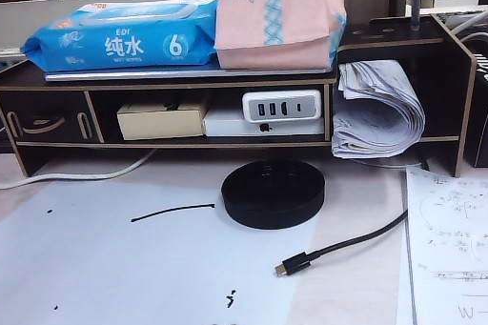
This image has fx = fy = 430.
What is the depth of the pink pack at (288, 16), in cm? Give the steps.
Physical size ≈ 13.0 cm
Opposite edges: (216, 16), (346, 16)
Size in the image = 346 - 216 = 130 px
Depth = focal length · physical size / size in the image = 430 · 13.0 / 130 = 43.0 cm
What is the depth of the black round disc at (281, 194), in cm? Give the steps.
Physical size ≈ 9.8 cm
Opposite edges: (221, 194), (324, 194)
Size in the image = 324 - 221 = 103 px
Depth = focal length · physical size / size in the image = 430 · 9.8 / 103 = 40.9 cm
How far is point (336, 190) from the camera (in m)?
0.43
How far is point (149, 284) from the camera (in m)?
0.34
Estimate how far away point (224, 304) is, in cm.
31.3
